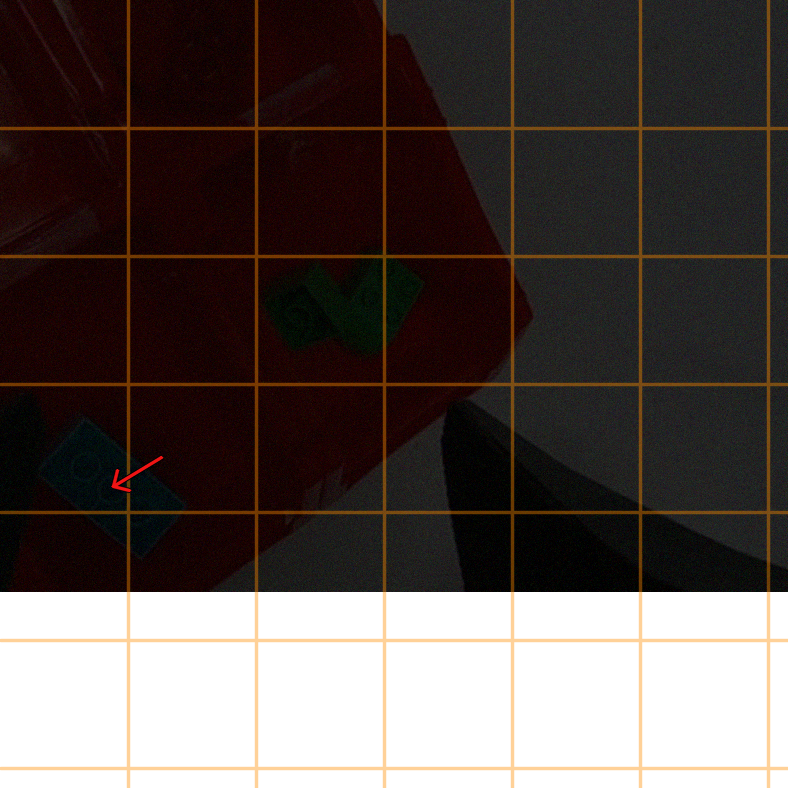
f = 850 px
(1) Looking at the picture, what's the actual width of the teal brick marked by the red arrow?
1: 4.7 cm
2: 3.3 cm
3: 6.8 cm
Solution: 2
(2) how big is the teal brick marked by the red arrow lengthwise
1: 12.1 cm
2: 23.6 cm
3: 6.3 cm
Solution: 3
